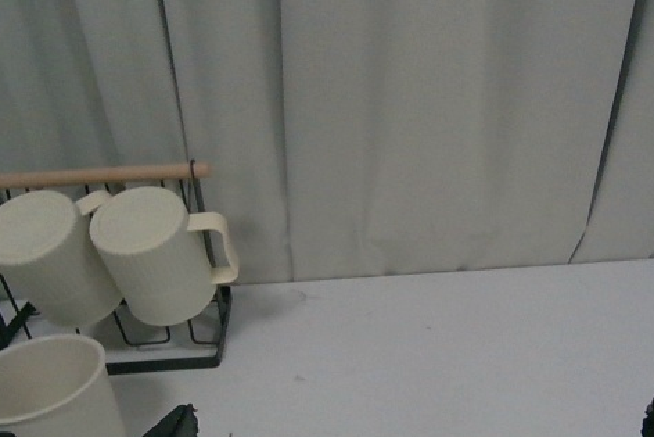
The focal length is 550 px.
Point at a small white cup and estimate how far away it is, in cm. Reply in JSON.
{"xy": [35, 239], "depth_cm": 42.3}
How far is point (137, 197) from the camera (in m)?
0.447
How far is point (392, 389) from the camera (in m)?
0.498
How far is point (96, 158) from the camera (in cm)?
54.2
